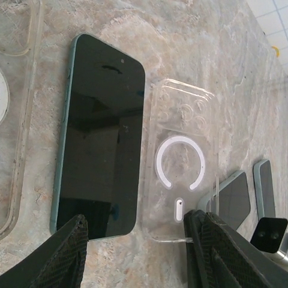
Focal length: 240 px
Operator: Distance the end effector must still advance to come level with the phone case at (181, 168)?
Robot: About 151 millimeters, forward only.
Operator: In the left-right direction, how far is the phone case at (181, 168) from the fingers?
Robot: Around 42 millimeters right.
